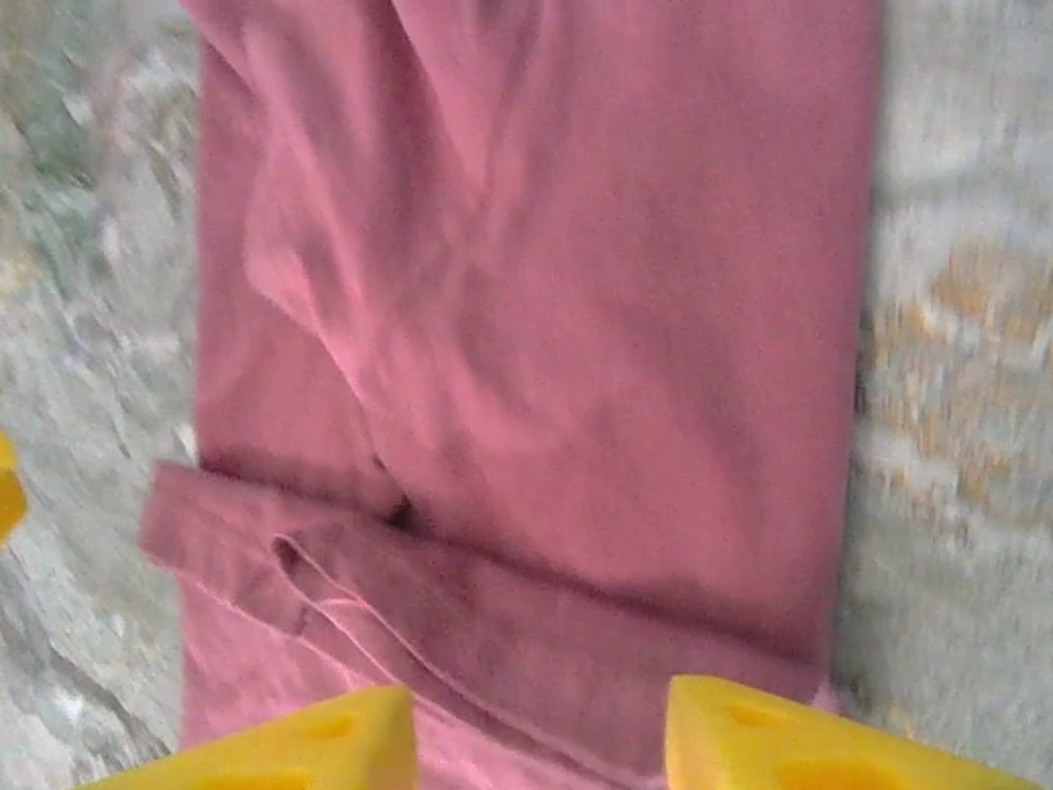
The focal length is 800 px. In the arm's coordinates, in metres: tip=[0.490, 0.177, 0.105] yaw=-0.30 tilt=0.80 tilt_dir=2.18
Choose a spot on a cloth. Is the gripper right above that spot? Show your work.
Cloth: at (536, 182)
Spot straight below the gripper: (805, 595)
Gap right in the image: about -0.062 m
Gap up in the image: about 0.094 m
Image right, in the arm's axes = (cos(yaw), sin(yaw)) = (cos(-0.30), sin(-0.30)) = (0.955, -0.296)
Image up, in the arm's axes = (-sin(yaw), cos(yaw)) = (0.296, 0.955)
Move = gap right * image right + gap up * image up = -0.062 * (0.955, -0.296) + 0.094 * (0.296, 0.955) = (-0.031, 0.108) m
Target = tip + move = (0.490, 0.177) + (-0.031, 0.108) = (0.459, 0.285) m
Length of the move = sqrt((-0.031)^2 + 0.108^2) = 0.112 m
Lined up (within 0.02 m)? 0.112 >= 0.02, so no
